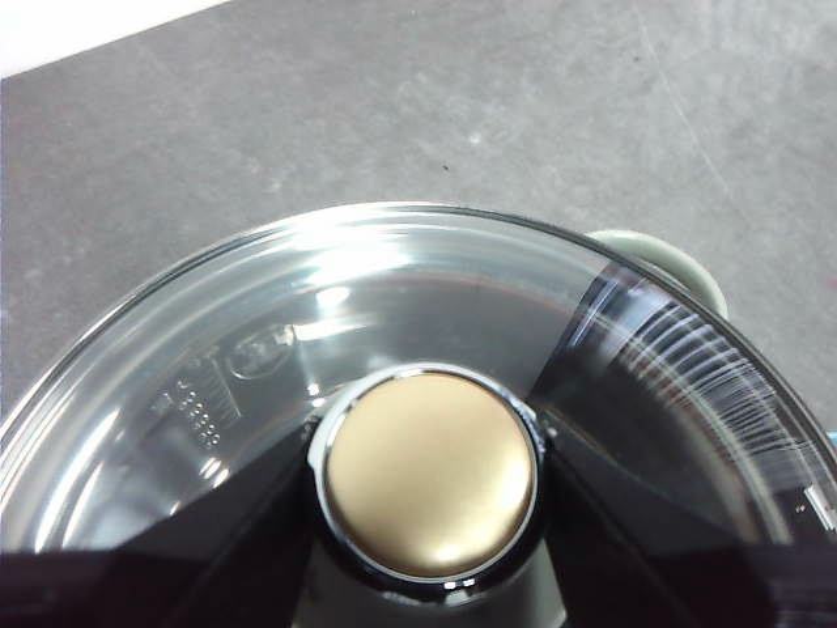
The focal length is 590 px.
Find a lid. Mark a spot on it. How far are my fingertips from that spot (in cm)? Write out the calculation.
Where the fingertips would meet: pixel (427, 434), depth: about 13.3 cm
Lid: pixel (565, 352), depth: about 22.2 cm
Ahead = object depth - fingertip depth = 22.2 - 13.3 = 8.9 cm
Right of the fingertips: about 5.2 cm
Down from the fingertips: about -1.3 cm
Straight-line distance = sqrt(ahead^2 + right^2 + down^2) = sqrt(8.9^2 + 5.2^2 + (-1.3)^2) = 10.4 cm
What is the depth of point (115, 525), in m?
0.182
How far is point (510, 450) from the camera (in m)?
0.107
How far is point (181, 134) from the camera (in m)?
0.441
